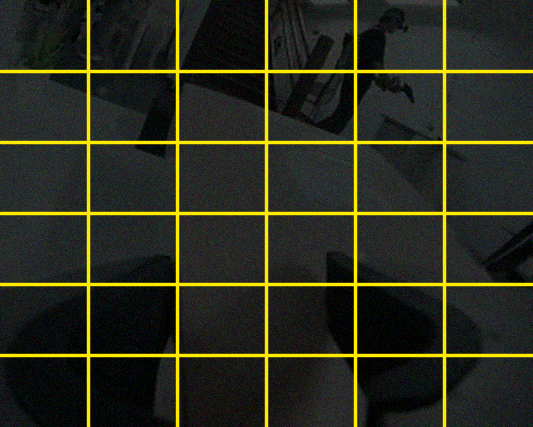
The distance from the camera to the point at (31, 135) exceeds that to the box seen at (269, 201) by 15.1 cm.
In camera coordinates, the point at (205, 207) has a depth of 11.3 cm.
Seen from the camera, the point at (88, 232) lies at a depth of 24.7 cm.
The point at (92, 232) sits 24.9 cm from the camera.
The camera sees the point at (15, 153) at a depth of 24.5 cm.
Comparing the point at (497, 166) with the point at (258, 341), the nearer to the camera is the point at (258, 341).
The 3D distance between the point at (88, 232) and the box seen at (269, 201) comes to 21.2 cm.
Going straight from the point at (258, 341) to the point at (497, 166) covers 319.4 cm.
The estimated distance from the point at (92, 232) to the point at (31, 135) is 17.4 cm.
